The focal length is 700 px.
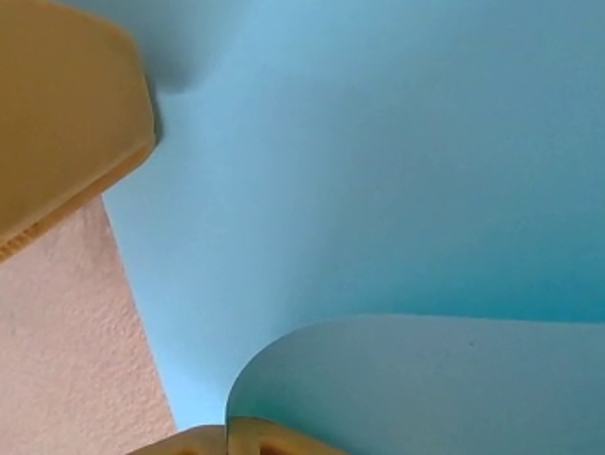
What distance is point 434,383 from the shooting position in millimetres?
78

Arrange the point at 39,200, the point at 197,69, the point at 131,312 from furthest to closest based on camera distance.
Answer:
the point at 131,312
the point at 197,69
the point at 39,200

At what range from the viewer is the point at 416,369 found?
0.261ft

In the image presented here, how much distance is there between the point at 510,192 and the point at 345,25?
2.5 centimetres

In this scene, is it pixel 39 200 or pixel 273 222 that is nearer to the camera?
pixel 39 200

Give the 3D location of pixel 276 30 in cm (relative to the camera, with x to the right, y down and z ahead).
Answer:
(-0.3, -2.3, 8.1)

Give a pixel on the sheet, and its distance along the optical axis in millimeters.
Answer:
[462, 48], 70 millimeters

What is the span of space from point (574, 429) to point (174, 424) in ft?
0.234

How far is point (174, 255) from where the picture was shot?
10.5 cm

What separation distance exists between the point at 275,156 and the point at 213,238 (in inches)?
0.72

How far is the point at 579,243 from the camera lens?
0.227ft

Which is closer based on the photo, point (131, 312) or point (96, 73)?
point (96, 73)

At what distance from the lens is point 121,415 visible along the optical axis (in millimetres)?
130

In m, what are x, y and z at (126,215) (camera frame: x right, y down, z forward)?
(-0.028, -0.002, 0.109)

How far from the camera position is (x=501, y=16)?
0.066m

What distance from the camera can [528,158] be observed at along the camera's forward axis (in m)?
0.070

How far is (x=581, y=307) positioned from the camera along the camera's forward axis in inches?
2.80
